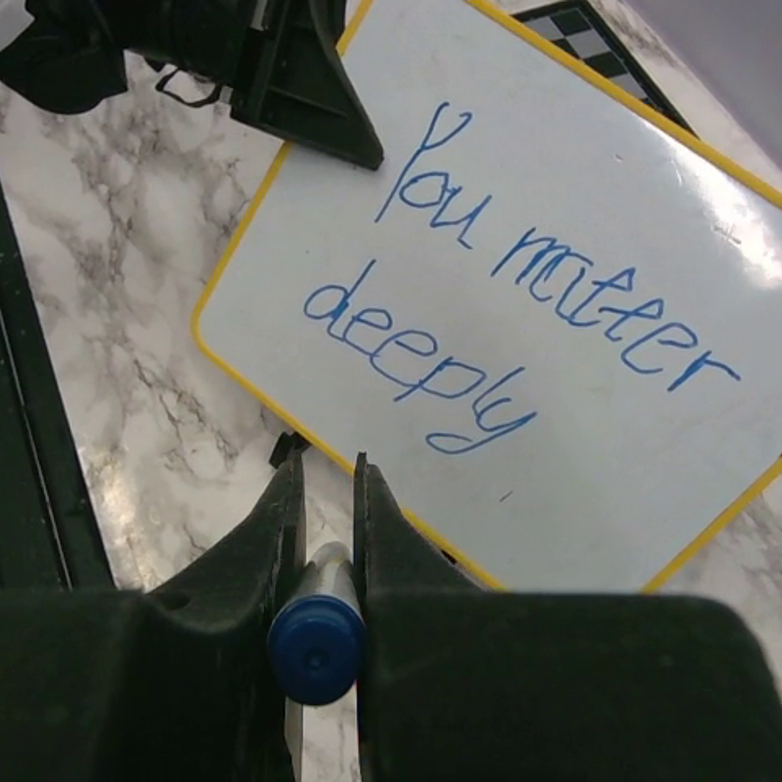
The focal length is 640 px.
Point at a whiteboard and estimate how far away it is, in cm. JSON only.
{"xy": [579, 334], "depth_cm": 37.1}
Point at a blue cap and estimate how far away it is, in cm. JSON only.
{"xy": [318, 634], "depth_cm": 6.6}
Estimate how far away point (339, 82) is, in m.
0.37
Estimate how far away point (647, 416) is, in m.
0.37
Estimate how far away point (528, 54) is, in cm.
34.7
